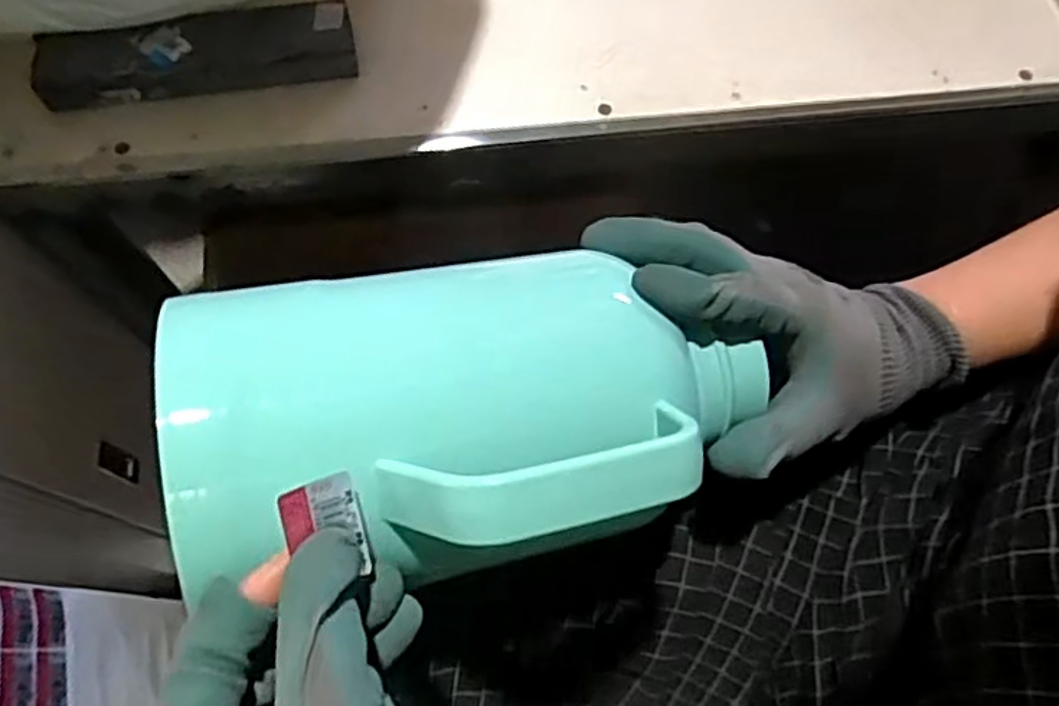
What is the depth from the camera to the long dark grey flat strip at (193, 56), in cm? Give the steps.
Edge pixels: (29, 76), (354, 38)
Actual size across the line of sight ≈ 22.0 cm
Size in pixels = sqrt((354 - 29)^2 + (76 - 38)^2) = 327 px
Focal length ≈ 810 px
Distance = focal length * actual size / size in pixels = 810 * 22.0 / 327 = 54.5 cm
